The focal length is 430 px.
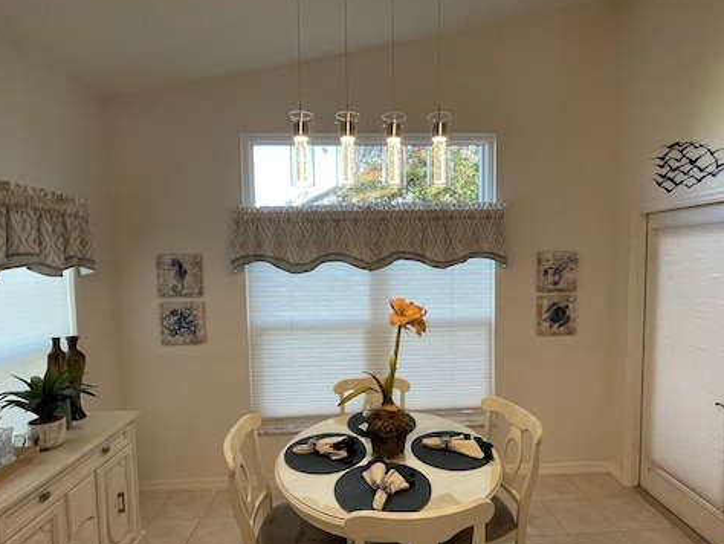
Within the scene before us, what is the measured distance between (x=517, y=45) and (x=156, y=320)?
331 cm

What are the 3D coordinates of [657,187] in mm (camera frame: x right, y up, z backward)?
(1921, 548, -2740)

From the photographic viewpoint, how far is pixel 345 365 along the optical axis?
3.28 meters

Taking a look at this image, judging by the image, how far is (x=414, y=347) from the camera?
3298mm

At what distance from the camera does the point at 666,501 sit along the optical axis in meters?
2.76

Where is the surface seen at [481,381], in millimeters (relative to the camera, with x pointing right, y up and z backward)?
(939, -853, -3313)

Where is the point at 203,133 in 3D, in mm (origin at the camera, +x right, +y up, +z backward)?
(-1114, 977, -3179)

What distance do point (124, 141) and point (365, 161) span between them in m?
1.70

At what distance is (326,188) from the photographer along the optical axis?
10.5 feet

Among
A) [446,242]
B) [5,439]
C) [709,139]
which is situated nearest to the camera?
[5,439]

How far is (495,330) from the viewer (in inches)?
128

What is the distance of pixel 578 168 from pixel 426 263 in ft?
4.41

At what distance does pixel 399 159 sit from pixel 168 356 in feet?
7.78

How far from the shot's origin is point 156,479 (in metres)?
3.29

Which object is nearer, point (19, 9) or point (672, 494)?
point (19, 9)

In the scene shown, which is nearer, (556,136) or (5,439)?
(5,439)

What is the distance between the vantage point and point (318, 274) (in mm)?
3250

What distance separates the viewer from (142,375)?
10.6 ft

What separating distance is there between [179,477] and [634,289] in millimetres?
3597

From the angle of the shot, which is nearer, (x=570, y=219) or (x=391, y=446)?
(x=391, y=446)

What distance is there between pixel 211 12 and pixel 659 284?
10.4 feet

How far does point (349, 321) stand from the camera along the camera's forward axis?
3.27 meters

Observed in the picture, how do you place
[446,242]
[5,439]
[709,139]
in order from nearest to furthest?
1. [5,439]
2. [709,139]
3. [446,242]
